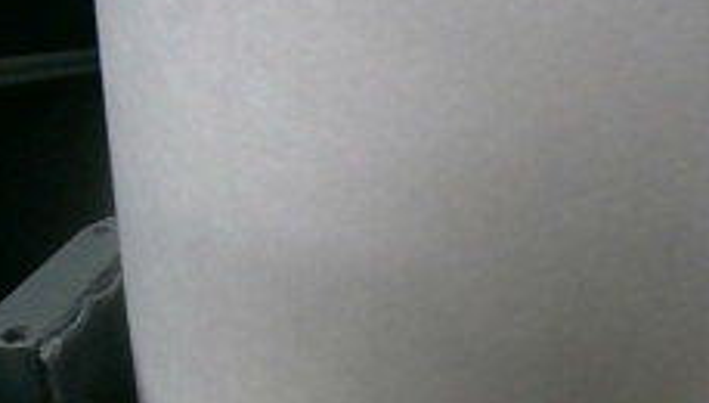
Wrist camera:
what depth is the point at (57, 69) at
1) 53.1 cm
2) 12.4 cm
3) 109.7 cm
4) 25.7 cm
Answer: 3)
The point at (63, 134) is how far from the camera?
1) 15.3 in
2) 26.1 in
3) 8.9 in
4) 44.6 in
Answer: 4)
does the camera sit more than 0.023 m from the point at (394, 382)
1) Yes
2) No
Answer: 1)
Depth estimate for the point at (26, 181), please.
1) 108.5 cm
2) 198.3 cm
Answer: 1)
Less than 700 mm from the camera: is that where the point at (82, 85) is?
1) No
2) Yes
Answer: 1)
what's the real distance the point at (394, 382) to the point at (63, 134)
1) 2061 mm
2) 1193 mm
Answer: 2)
